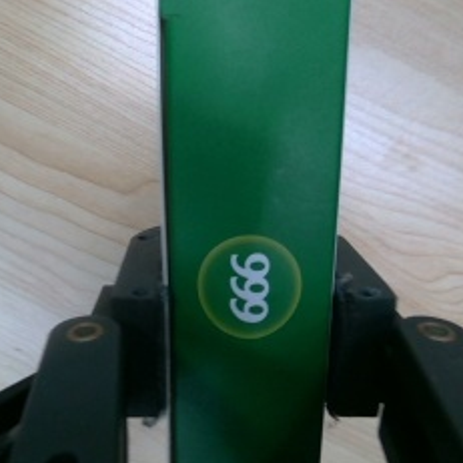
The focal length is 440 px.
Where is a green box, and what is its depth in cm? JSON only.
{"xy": [255, 51], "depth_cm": 6.9}
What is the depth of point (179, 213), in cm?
7.6
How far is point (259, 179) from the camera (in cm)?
7.4
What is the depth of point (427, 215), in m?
0.21
